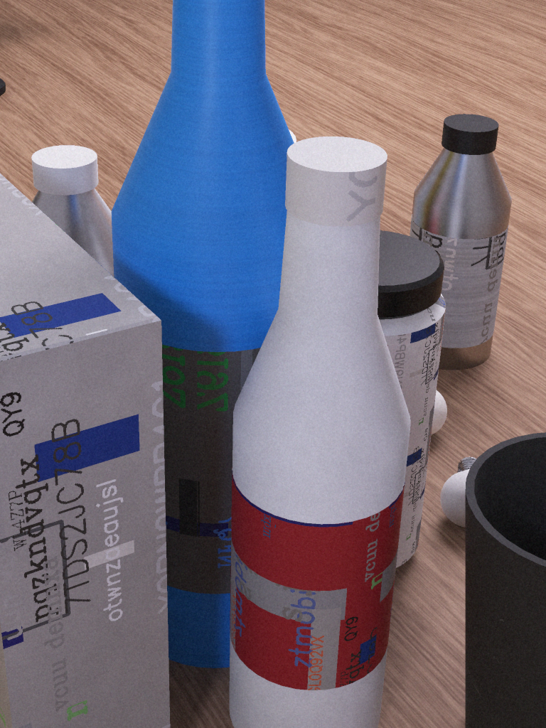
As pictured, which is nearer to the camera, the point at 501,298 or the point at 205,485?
the point at 205,485

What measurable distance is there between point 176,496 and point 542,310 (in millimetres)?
396

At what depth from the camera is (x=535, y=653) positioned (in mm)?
399

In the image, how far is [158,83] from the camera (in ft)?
3.81

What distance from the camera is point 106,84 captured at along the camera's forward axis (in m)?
1.15

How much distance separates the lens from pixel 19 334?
33.5 cm

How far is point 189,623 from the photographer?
0.48m

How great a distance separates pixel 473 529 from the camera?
15.81 inches

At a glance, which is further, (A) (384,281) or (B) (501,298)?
(B) (501,298)

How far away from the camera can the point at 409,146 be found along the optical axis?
3.375ft

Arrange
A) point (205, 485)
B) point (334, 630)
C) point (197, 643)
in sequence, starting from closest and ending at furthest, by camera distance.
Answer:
point (334, 630), point (205, 485), point (197, 643)

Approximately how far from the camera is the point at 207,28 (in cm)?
38.0

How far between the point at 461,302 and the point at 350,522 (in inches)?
12.36

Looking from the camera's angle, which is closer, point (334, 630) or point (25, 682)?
point (25, 682)

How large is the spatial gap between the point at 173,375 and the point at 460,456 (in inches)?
9.81

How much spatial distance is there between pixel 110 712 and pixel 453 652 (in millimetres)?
161

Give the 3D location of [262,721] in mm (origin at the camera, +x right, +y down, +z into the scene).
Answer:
(-4, 133, 443)

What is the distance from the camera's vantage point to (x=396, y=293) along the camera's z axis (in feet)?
1.53

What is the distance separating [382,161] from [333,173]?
18mm

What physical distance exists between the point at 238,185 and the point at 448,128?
28.6 cm

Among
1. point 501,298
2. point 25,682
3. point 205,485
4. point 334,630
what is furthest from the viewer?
point 501,298

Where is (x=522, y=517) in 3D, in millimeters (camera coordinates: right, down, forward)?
(94, 58, 451)

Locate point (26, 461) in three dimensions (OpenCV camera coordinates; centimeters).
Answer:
(-7.1, 2.8, 34.3)
